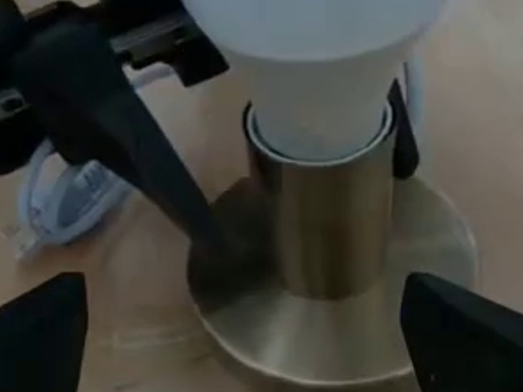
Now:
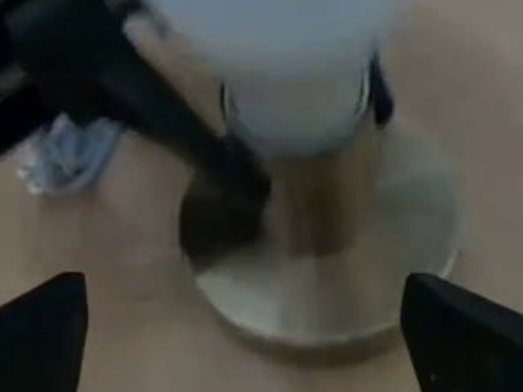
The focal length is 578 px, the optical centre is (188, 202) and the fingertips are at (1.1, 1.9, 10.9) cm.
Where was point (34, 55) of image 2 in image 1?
[35, 86]
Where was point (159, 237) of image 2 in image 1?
[156, 312]
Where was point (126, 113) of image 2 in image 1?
[116, 156]
